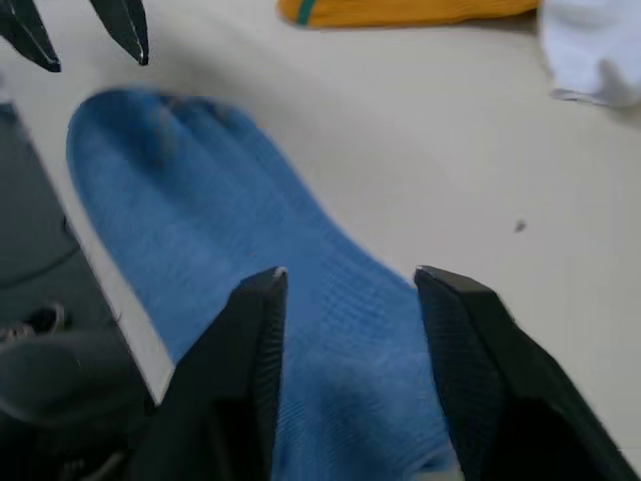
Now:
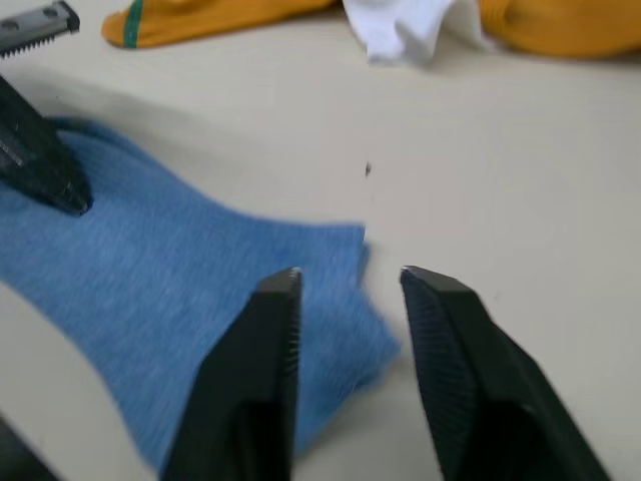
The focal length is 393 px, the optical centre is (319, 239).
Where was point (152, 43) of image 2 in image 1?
[323, 24]
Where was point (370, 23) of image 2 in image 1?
[566, 49]
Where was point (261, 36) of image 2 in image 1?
[437, 37]
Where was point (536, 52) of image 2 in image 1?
out of view
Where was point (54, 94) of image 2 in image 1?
[225, 60]
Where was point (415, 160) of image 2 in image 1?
[577, 231]
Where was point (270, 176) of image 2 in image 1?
[412, 205]
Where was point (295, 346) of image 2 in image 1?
on the gripper
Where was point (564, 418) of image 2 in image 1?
on the gripper
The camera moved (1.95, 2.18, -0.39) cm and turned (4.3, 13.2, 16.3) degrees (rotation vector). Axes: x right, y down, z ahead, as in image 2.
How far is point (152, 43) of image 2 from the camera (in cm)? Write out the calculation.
Match in image 1: (323, 24)
Lens distortion: small
Corrected for the turn = (323, 24) rotated by (-4.3, -13.2, -16.3) degrees = (176, 73)
Shift in y = 73 - 43 = 30 px
Pixels from centre = 73 - 239 = -166 px
Depth = (focal length * move down - pixels from centre * move ahead) / shift = (393 * 2.18 - (-166) * (-0.39)) / 30 = (856.74 - 64.74) / 30 = 792 / 30 = 26.4 cm
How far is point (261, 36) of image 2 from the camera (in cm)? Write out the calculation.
Match in image 1: (437, 37)
Lens distortion: small
Corrected for the turn = (437, 37) rotated by (-4.3, -13.2, -16.3) degrees = (289, 66)
Shift in y = 66 - 36 = 30 px
Pixels from centre = 66 - 239 = -173 px
Depth = (focal length * move down - pixels from centre * move ahead) / shift = (393 * 2.18 - (-173) * (-0.39)) / 30 = (856.74 - 67.47) / 30 = 789.27 / 30 = 26.3 cm
